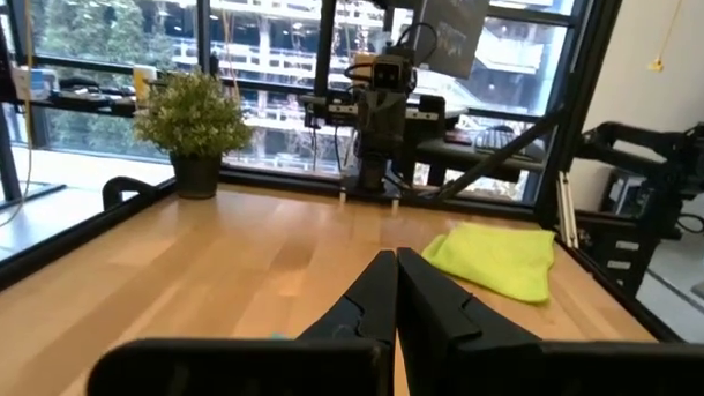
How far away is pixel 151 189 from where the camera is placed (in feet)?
2.178

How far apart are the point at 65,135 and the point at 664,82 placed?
14.928 ft

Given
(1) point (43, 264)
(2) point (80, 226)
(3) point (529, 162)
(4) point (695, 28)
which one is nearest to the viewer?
(1) point (43, 264)

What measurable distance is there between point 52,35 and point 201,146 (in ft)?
10.134

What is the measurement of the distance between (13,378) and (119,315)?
0.088m

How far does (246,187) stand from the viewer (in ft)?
2.622

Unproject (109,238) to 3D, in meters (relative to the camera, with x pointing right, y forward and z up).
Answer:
(-0.337, 0.522, -0.056)

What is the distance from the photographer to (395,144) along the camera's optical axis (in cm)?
74.5

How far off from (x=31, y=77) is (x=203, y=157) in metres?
1.931

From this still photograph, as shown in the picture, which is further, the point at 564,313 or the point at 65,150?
the point at 65,150

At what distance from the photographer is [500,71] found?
108.69 inches

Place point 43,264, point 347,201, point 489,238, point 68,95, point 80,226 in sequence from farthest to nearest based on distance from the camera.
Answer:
point 68,95 > point 347,201 > point 489,238 > point 80,226 > point 43,264

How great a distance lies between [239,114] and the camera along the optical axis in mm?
656

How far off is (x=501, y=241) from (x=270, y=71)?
2.686m

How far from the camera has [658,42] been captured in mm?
2497

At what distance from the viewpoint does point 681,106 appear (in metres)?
2.611

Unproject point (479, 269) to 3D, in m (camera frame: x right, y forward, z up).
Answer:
(0.177, 0.512, -0.099)

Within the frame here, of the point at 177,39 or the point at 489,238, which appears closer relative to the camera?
the point at 489,238

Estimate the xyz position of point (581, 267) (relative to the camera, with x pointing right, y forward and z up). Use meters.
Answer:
(0.375, 0.597, -0.113)

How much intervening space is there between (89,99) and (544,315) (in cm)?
227.6

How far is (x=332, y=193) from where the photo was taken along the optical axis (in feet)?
2.616

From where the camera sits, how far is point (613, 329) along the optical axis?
437 mm

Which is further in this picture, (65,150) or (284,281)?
(65,150)
